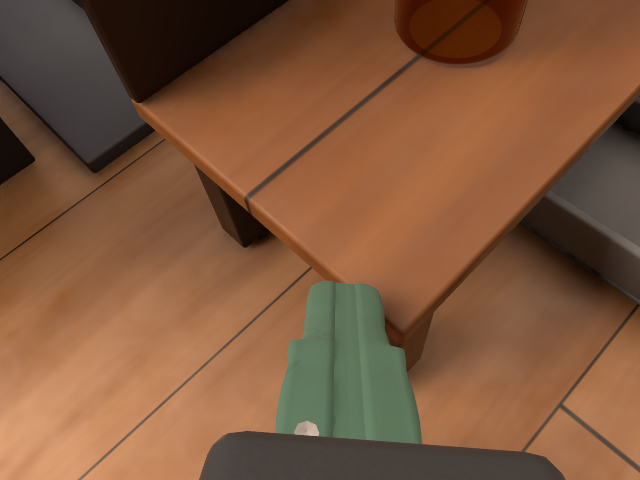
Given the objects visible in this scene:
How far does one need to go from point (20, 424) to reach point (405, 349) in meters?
0.199

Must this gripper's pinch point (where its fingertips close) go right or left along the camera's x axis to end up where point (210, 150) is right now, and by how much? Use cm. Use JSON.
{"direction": "left", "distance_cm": 4.9}

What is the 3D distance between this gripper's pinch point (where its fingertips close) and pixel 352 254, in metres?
0.022

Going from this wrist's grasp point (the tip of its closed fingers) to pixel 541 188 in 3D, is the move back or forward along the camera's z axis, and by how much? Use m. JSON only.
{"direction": "forward", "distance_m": 0.022}

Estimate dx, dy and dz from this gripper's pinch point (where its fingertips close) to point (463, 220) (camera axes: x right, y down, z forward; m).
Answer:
(0.042, -0.027, 0.018)

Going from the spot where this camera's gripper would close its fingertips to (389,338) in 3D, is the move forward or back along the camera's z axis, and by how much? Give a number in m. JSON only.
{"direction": "forward", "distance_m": 0.051}

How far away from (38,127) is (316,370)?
0.341 meters

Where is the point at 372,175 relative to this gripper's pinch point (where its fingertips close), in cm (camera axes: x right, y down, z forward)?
(1.2, -4.4, 3.0)

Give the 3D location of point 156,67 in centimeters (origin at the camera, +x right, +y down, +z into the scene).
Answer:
(-6.5, -6.9, 21.7)

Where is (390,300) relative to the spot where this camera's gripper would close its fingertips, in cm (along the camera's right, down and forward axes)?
(1.5, -0.2, 0.5)

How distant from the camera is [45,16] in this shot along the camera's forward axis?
16.38 inches

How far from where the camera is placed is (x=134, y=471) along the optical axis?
0.259 metres

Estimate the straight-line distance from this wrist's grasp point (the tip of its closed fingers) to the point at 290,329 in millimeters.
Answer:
126

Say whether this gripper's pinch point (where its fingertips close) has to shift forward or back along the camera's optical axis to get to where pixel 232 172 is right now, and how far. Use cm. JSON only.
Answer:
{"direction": "forward", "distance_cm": 3.5}

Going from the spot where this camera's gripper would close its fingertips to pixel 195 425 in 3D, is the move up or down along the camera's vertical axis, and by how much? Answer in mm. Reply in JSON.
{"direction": "down", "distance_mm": 71}

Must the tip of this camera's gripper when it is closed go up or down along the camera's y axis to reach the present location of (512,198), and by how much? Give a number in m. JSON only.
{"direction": "up", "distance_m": 0.035}

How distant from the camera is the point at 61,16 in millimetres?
415

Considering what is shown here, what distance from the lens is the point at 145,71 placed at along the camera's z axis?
0.214 metres

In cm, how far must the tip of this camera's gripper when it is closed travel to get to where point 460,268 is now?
4.1

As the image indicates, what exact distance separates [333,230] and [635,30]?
15.5 centimetres
